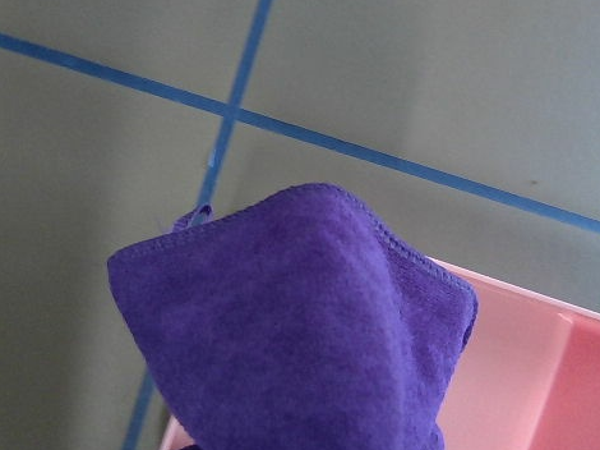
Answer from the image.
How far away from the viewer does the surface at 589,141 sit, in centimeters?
About 49.4 cm.
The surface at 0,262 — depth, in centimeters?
About 43.5 cm.
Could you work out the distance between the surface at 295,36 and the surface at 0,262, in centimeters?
About 27.7 cm.
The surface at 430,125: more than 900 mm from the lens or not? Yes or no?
No.
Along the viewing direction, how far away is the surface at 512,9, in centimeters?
About 47.5 cm.
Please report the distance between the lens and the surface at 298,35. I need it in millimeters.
About 453 mm.
